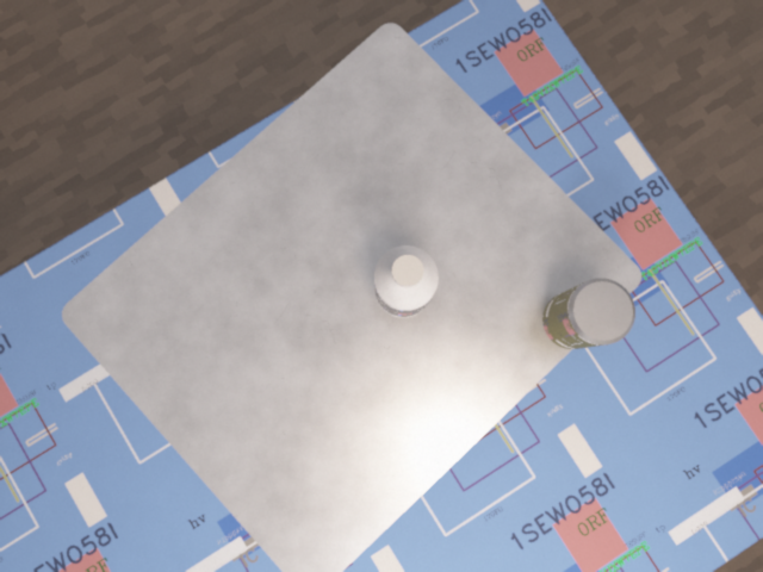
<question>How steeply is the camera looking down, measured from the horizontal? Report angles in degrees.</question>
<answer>83</answer>
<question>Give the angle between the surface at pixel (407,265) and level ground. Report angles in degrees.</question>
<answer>0</answer>
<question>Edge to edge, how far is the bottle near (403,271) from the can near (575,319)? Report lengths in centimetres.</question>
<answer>12.9</answer>
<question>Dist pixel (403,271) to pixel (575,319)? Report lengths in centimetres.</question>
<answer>17.6</answer>
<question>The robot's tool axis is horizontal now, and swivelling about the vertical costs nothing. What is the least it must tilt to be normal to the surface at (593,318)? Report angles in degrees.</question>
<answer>90</answer>
